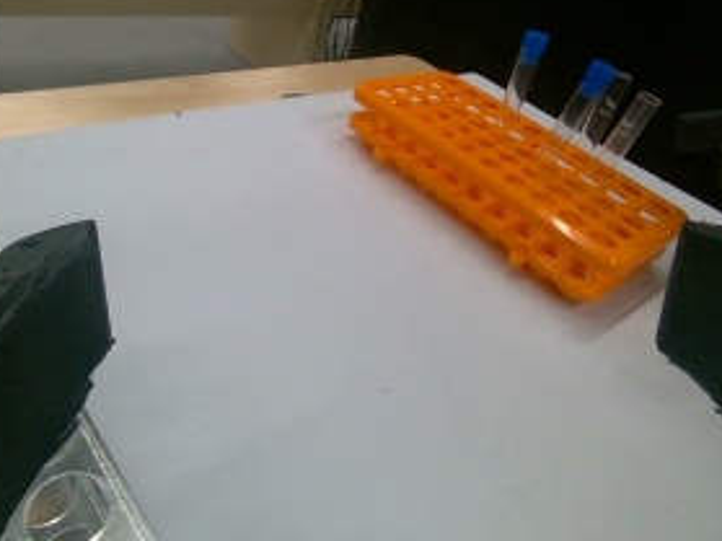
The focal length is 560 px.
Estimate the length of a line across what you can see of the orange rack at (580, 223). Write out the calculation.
Real size ≈ 24.0 cm
Edge pixels: (358, 89), (642, 265)
Apparent size = sqrt((642 - 358)^2 + (265 - 89)^2) = 334 px
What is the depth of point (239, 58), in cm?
226.9
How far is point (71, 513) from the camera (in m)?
0.163
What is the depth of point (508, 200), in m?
0.371
